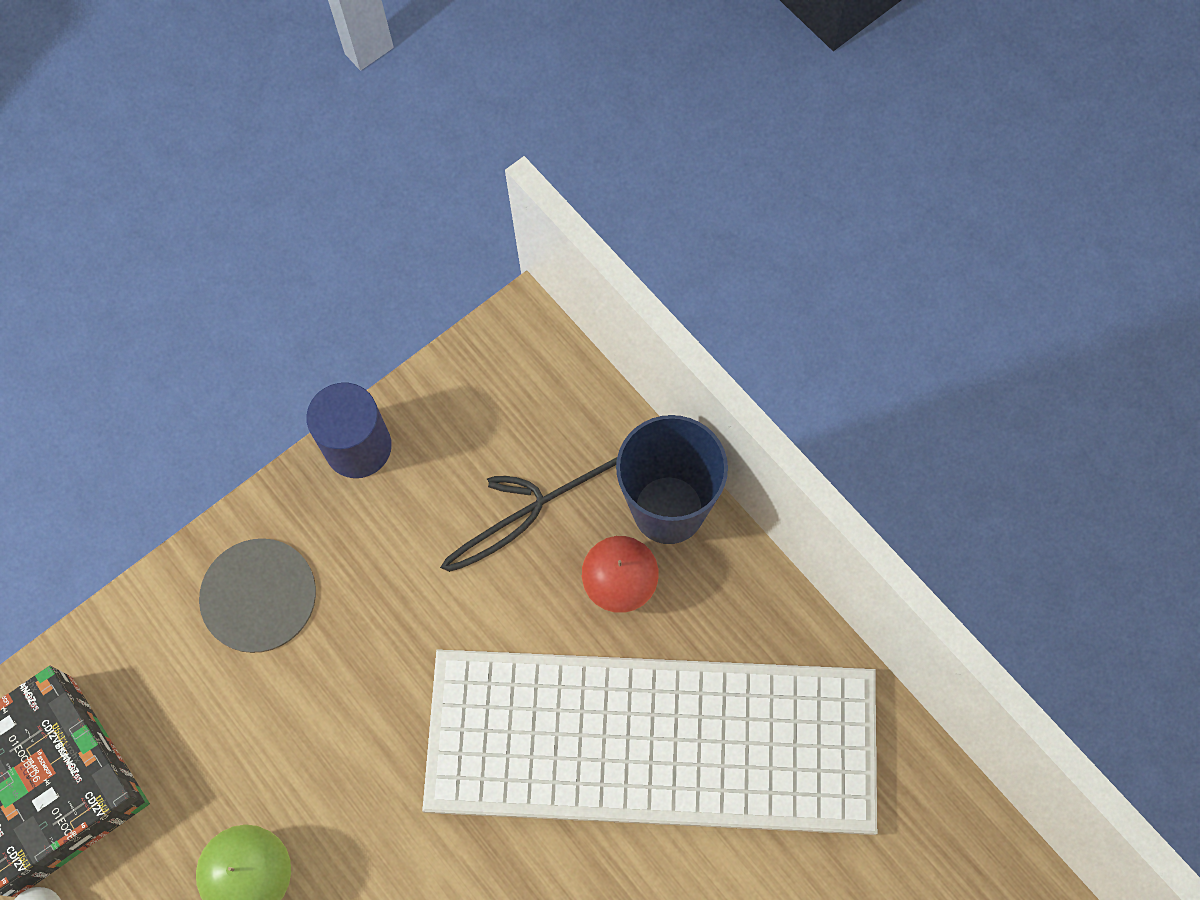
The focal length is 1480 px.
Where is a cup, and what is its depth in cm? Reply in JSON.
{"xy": [671, 476], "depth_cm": 126.8}
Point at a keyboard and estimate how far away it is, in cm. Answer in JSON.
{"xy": [653, 742], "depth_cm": 118.5}
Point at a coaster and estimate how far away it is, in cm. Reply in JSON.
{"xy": [257, 595], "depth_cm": 124.3}
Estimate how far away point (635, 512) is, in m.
1.18
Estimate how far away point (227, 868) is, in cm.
111.0
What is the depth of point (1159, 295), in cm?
225.1
